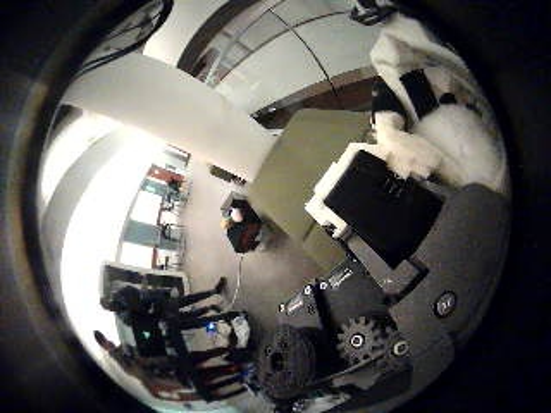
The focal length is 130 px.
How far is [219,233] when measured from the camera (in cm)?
209.1

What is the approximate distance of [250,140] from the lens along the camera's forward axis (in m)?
0.937

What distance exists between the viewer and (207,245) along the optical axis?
2318mm

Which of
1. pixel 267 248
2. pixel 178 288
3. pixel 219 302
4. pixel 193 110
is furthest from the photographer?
pixel 178 288

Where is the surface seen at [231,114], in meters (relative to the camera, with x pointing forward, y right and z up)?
(0.787, -0.298, 0.641)

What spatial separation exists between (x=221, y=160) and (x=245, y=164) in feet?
0.641

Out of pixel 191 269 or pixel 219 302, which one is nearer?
pixel 219 302

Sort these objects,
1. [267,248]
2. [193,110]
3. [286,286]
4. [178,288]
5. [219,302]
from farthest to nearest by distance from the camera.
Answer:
[178,288]
[219,302]
[267,248]
[286,286]
[193,110]

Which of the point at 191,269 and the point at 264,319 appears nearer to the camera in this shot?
the point at 264,319

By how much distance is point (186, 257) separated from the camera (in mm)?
3142

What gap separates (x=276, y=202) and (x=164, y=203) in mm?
6732

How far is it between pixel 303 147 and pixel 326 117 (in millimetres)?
236

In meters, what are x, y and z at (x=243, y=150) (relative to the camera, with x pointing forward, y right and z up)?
(0.938, -0.227, 0.409)

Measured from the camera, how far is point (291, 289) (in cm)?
98.7

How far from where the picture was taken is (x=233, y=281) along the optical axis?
4.950 feet

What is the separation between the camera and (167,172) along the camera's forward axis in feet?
20.276

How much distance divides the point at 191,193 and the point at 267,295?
462.1 centimetres

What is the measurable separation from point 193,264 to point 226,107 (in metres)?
3.260

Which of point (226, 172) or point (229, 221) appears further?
point (226, 172)

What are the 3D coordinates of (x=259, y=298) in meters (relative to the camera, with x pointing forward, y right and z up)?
(1.169, -0.149, -0.995)

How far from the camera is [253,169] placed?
3.603ft

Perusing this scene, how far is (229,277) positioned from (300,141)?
1.794m

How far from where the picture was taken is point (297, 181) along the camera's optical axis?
2.238 feet
